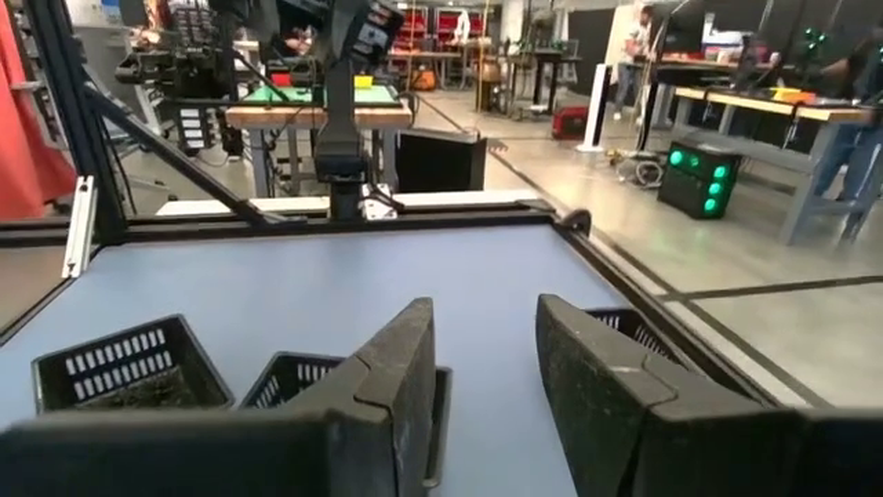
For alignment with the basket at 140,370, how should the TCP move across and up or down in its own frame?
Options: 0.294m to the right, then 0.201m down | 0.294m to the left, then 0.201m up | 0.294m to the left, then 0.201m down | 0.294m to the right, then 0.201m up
0.294m to the left, then 0.201m down
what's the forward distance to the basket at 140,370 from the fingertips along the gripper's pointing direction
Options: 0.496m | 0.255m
0.255m
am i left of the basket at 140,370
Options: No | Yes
No
